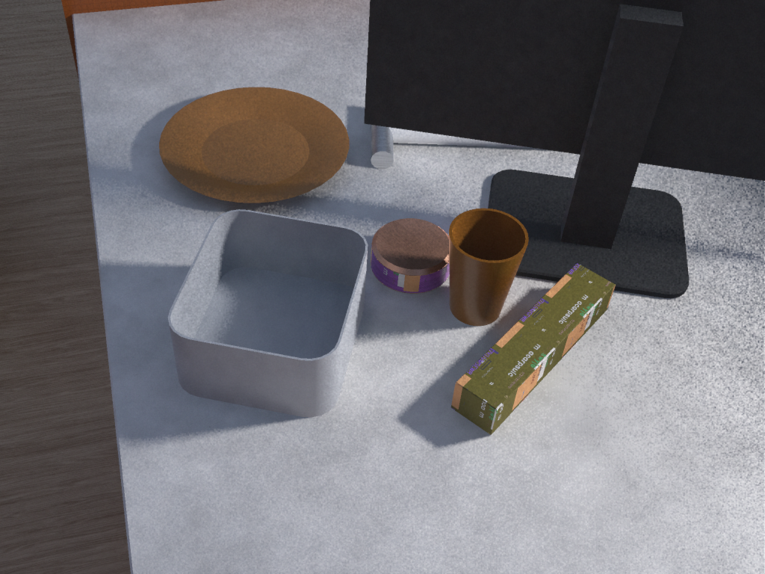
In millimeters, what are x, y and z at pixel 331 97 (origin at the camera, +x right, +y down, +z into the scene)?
(-66, -244, 1181)

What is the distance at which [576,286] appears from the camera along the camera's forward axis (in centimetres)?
91.4

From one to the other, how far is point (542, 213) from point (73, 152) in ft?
5.965

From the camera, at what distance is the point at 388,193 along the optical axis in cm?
105.6

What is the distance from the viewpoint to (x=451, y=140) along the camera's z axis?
111.0cm

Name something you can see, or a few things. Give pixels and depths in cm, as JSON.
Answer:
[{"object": "monitor", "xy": [586, 105], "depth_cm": 90.6}, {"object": "plate", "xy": [254, 144], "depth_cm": 109.9}]

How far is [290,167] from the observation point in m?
1.074

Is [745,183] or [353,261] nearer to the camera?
[353,261]

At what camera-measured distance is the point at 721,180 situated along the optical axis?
3.631ft

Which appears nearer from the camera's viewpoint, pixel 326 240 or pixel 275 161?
pixel 326 240

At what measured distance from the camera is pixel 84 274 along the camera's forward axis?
2.195 metres

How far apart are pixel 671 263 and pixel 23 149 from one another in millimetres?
2025

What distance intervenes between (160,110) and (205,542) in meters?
0.598

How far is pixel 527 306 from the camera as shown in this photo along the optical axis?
3.099ft

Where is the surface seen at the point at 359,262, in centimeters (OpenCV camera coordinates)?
(-2.3, -2.4, 91.1)

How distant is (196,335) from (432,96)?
1.099 ft

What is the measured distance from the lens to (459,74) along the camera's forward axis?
0.904m
